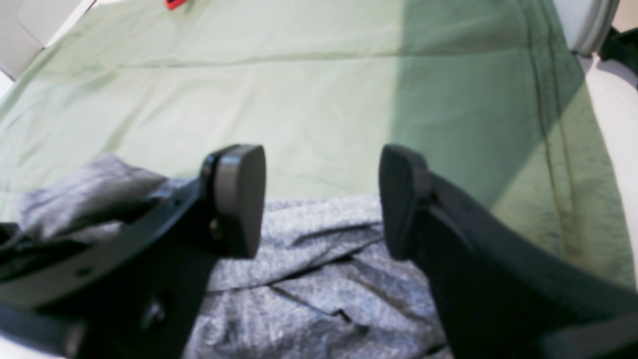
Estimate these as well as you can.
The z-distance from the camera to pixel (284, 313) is 19.5 cm.
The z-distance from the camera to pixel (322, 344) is 18.3 cm.
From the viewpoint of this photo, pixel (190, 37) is 45.6 cm away.
